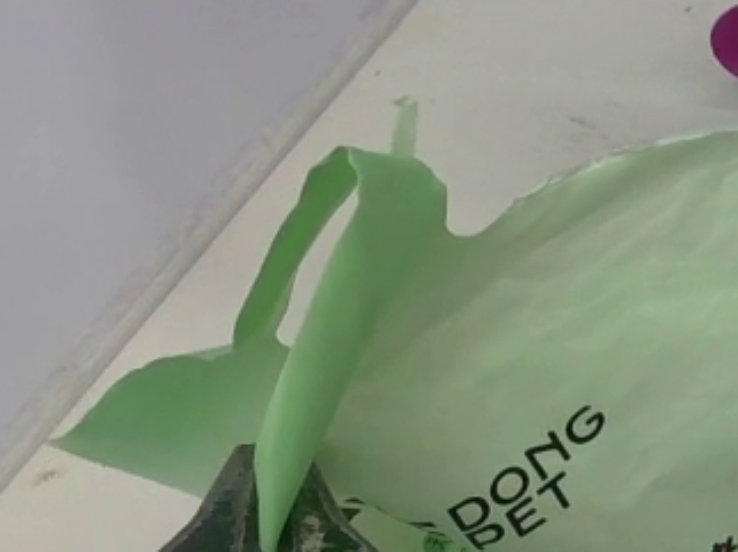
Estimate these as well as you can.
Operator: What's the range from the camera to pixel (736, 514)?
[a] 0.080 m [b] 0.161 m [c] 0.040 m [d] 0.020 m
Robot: [b] 0.161 m
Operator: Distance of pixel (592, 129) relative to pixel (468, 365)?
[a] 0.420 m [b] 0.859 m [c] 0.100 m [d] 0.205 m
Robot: [a] 0.420 m
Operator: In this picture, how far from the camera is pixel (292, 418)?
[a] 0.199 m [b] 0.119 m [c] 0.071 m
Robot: [b] 0.119 m
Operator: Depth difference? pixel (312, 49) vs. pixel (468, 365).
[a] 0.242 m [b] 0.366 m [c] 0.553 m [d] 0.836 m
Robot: [c] 0.553 m
